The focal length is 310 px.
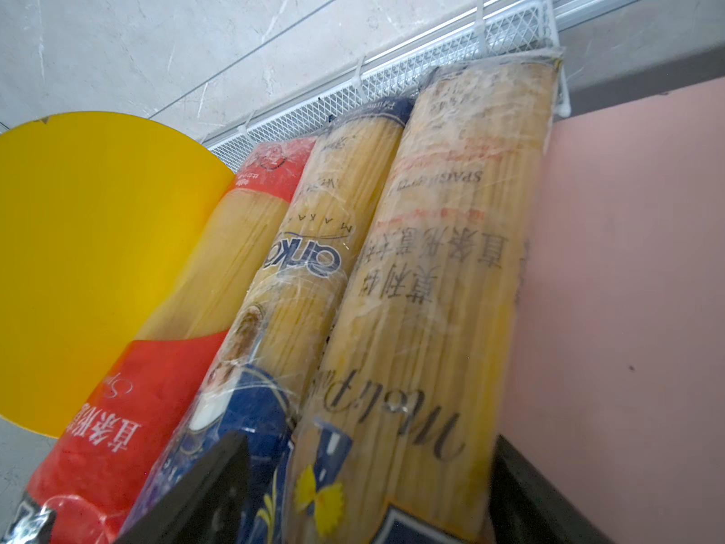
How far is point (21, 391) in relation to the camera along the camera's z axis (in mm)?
154

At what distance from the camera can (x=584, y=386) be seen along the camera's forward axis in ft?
0.327

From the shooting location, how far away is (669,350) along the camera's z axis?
0.094 metres

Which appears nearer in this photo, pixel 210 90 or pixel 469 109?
pixel 469 109

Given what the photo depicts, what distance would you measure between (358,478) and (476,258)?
0.246 feet

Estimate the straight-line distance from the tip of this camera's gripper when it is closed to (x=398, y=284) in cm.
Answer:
5.1

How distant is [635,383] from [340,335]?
98 millimetres

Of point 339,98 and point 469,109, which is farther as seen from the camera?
point 339,98

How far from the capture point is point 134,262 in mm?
198

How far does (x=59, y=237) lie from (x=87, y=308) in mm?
40

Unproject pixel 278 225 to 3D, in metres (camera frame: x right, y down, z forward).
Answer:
(-0.055, -0.028, 0.199)

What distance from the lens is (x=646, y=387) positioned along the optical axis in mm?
93

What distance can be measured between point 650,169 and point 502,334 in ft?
0.331

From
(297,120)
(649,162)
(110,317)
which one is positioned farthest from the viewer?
(297,120)

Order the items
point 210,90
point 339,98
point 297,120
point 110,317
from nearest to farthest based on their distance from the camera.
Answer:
point 110,317 → point 339,98 → point 297,120 → point 210,90

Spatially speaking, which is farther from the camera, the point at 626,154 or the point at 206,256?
the point at 206,256

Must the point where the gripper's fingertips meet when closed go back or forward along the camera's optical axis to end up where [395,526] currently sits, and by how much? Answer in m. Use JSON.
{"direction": "back", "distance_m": 0.018}

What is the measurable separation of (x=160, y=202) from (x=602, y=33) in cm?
35.4

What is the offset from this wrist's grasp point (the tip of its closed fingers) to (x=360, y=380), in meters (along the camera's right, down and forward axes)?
(0.000, -0.017, 0.006)

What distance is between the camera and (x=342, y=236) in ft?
0.510

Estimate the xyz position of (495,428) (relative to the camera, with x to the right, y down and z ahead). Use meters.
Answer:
(0.037, 0.041, 0.085)

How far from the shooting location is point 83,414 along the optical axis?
13.9cm

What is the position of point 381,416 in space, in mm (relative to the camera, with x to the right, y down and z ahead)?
(6, 40, 91)

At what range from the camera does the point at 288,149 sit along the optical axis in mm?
233

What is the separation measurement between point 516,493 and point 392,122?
0.586ft

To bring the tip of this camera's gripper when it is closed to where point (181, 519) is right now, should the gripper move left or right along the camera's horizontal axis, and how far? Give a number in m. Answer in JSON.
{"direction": "left", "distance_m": 0.036}

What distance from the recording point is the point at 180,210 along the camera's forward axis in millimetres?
224
